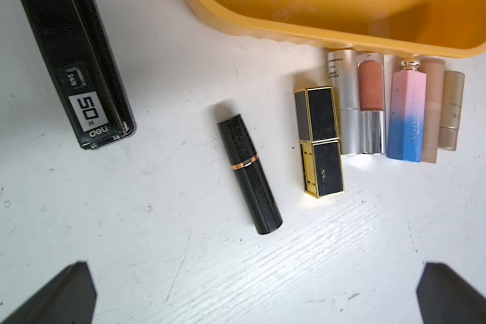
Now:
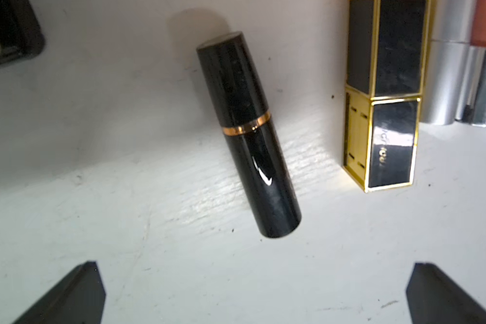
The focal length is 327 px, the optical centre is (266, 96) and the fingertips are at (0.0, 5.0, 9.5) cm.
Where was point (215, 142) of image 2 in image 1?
[227, 179]
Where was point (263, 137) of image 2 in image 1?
[255, 168]
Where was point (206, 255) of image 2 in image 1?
[224, 259]
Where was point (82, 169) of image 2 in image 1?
[150, 201]
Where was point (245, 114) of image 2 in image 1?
[244, 155]
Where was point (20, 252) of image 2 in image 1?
[110, 261]
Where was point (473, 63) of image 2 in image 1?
[365, 119]
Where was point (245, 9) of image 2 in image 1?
[239, 103]
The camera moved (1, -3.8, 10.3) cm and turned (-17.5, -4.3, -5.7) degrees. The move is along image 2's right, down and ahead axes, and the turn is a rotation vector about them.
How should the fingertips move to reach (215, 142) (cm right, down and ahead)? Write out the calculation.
Match in image 1: (227, 179)
Lens distortion: small, but non-square pixels can throw off triangulation
Estimated depth ≈ 13.8 cm
Right of the camera = (x − centre x) × depth ÷ focal length = (215 − 266) × 13.8 ÷ 327 = -2.2 cm
Down from the camera = (y − centre y) × depth ÷ focal length = (142 − 96) × 13.8 ÷ 327 = 1.9 cm
Offset = (right, down, depth) − fingertips = (-2.2, 1.9, 13.8) − (0.0, 5.0, 9.5) = (-2.2, -3.1, 4.3) cm
If I closed now, would that point be between the fingertips? no
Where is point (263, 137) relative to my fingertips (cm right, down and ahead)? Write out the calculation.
Match in image 1: (255, 168)
Lens distortion: small, but non-square pixels can throw off triangulation
Estimated depth ≈ 12.4 cm
Right of the camera ≈ -0.1 cm
Down from the camera ≈ 1.4 cm
Offset = (right, down, depth) − fingertips = (-0.1, 1.4, 12.4) − (0.0, 5.0, 9.5) = (-0.1, -3.6, 2.9) cm
If I closed now, would that point be between the fingertips? no
